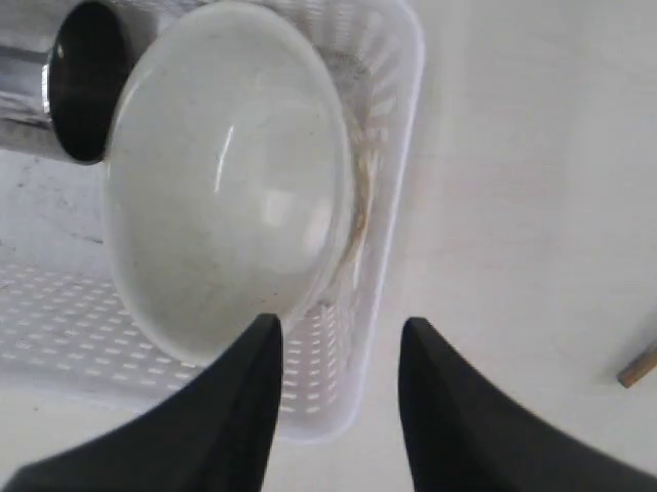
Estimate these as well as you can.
How far am I from the off-white bowl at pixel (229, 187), measured at the fingertips (m)? Return JSON.
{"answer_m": 0.133}
